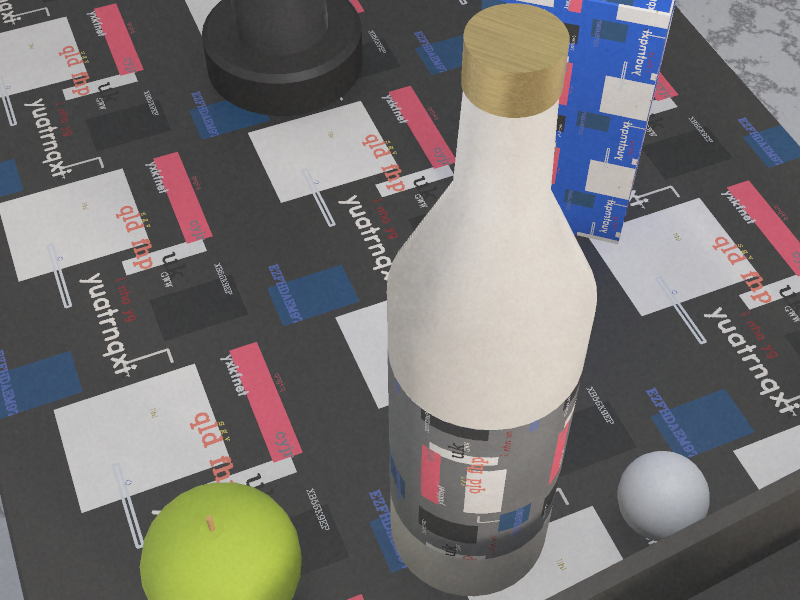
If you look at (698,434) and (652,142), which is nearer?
(698,434)

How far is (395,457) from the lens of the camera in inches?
19.14

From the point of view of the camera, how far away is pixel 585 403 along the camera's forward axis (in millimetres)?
607

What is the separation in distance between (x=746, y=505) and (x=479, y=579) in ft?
0.407

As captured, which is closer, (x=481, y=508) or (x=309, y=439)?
(x=481, y=508)

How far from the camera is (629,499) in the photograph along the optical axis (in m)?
0.539

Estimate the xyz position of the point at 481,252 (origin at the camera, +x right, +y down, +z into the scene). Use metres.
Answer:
(0.026, -0.015, 0.373)

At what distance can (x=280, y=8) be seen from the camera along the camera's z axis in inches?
27.34

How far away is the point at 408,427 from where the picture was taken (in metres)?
0.450

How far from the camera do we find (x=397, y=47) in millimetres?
781

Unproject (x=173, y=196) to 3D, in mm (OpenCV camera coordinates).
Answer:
(-137, -63, 698)

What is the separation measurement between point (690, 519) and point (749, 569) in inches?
1.73

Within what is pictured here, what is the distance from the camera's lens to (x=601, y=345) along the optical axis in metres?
0.630

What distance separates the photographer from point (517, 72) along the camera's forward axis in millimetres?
318

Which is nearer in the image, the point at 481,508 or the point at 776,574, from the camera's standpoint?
the point at 481,508

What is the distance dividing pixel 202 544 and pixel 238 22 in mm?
361

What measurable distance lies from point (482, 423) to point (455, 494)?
0.188ft
